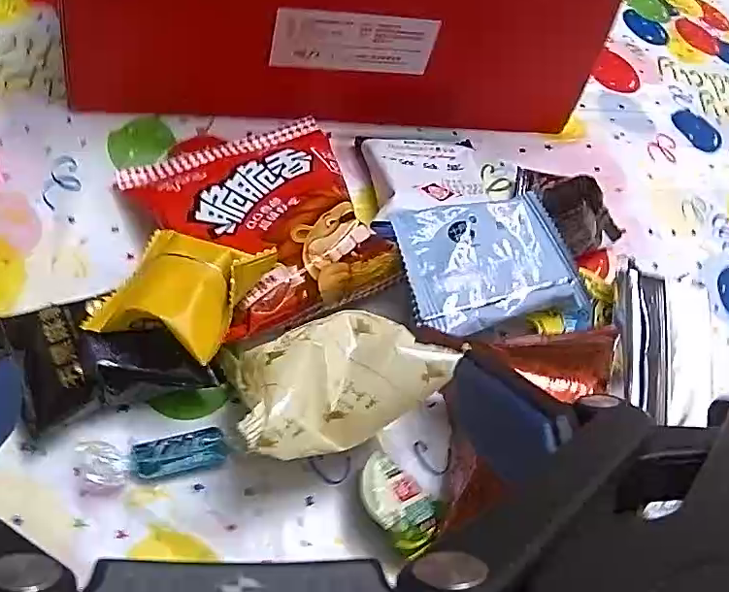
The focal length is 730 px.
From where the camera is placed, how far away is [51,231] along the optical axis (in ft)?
0.993

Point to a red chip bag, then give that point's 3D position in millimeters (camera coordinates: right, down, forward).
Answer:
(256,209), at (-45, -37, 304)

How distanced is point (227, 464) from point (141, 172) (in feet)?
0.482

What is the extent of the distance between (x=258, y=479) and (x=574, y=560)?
8.20 inches

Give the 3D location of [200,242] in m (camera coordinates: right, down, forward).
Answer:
(-0.061, -0.020, 0.267)

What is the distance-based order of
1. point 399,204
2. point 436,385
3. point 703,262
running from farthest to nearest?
point 703,262
point 399,204
point 436,385

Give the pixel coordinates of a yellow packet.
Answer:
[183,291]

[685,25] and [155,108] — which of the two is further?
[685,25]

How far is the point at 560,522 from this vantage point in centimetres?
7.6

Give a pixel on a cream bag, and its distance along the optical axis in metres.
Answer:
(334,383), 0.242 metres

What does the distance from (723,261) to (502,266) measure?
0.169m

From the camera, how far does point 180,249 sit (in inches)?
10.40

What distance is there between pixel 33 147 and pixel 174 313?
153 mm

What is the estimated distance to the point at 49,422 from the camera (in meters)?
0.239

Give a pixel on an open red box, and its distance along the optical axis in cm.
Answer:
(324, 24), 32.4 cm

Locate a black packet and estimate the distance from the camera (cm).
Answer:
(72, 364), 24.3 cm

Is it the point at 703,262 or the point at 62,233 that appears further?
the point at 703,262

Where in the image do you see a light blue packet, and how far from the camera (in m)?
(480, 257), 0.308 m

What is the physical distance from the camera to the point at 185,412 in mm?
272

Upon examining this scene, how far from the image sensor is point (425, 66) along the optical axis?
1.167ft

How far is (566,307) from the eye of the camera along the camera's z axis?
326 mm

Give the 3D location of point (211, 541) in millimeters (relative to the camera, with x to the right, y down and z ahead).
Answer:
(-51, 89, 245)

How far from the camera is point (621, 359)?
29.9cm
